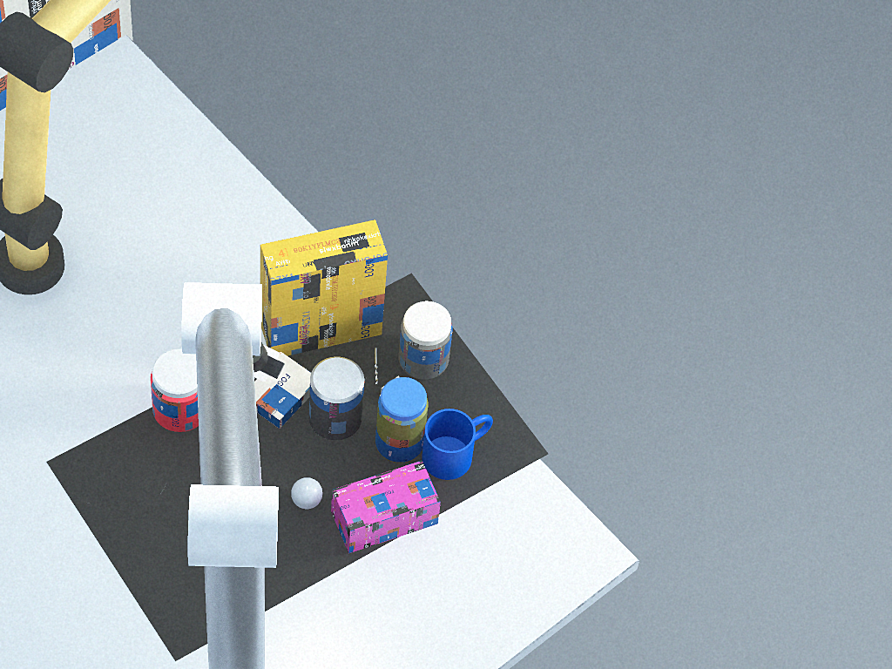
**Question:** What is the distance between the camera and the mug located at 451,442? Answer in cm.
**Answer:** roughly 353cm

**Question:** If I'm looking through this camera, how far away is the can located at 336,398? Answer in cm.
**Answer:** roughly 344cm

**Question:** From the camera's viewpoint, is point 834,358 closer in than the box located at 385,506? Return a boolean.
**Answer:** false

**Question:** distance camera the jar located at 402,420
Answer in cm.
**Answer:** roughly 341cm

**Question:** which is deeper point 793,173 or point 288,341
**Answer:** point 793,173

